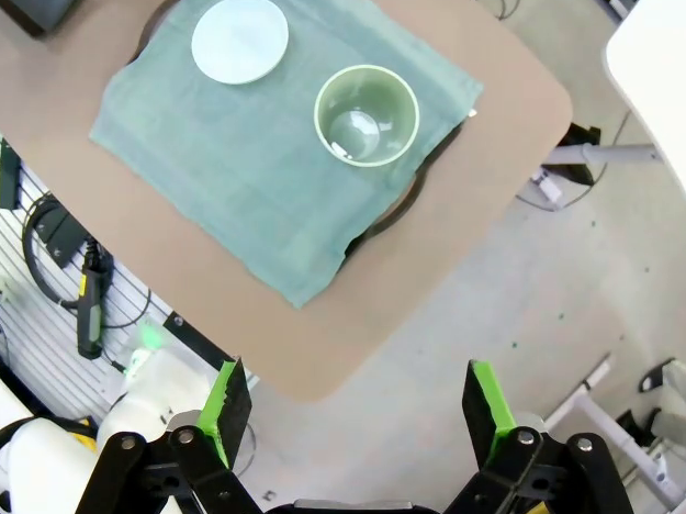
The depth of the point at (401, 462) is 63 inches.
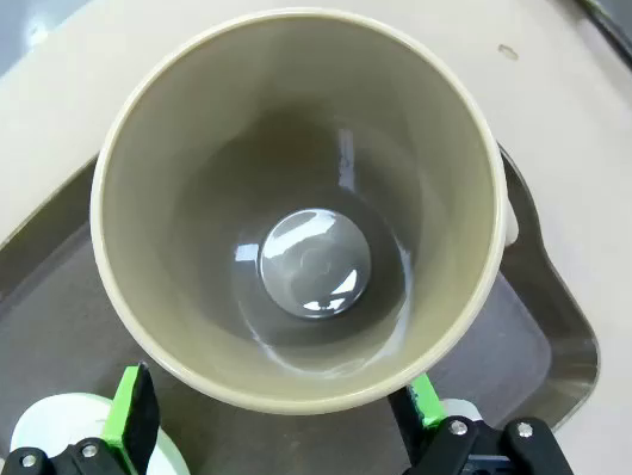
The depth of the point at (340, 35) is 4 inches.
